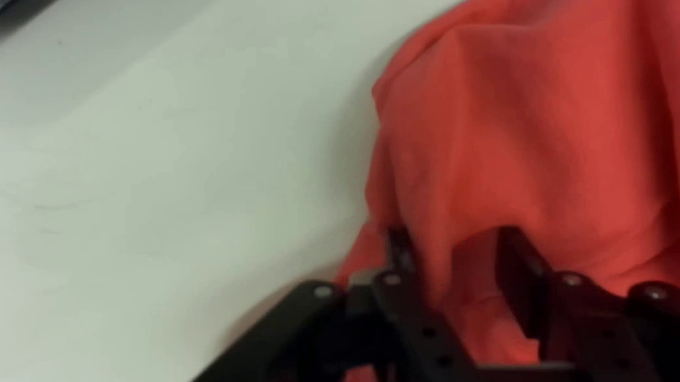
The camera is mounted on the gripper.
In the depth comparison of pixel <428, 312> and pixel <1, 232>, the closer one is pixel <428, 312>.
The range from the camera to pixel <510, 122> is 16 cm.
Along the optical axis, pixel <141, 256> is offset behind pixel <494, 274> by 4 cm.
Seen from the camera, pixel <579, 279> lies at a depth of 12 cm.
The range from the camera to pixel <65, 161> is 20 cm.
